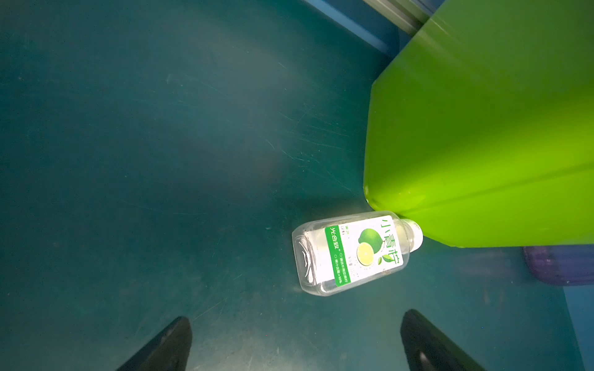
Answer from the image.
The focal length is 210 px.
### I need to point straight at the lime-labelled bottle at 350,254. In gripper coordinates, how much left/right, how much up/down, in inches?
2.2 in right, 1.8 in down

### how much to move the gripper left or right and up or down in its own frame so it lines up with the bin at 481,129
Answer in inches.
5.9 in right, 2.4 in up

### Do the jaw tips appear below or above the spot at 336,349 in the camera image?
above

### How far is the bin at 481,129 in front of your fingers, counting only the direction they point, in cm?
10.7 cm

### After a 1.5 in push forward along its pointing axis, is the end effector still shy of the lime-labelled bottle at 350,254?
yes

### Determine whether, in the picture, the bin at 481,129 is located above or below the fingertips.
above

